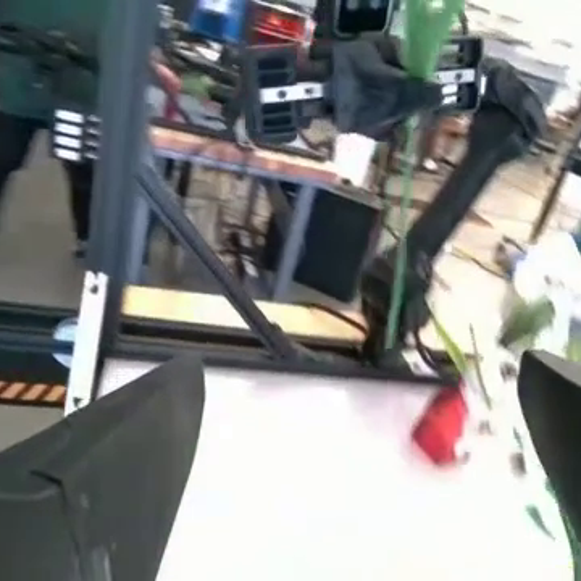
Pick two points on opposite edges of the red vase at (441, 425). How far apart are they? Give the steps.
Physical size ≈ 5.6 cm
Edges: (418, 421), (464, 430)
Apparent size = √((464 − 418)² + (430 − 421)²) = 47 px
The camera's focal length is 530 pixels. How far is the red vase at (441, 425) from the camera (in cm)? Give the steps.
Distance = focal length × physical size / apparent size = 530 × 5.6 / 47 = 63.1 cm
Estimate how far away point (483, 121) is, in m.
0.626
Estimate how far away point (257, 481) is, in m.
0.502
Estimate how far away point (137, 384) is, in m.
0.086
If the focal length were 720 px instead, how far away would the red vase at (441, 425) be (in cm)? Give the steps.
Distance = focal length × physical size / apparent size = 720 × 5.6 / 47 = 85.8 cm
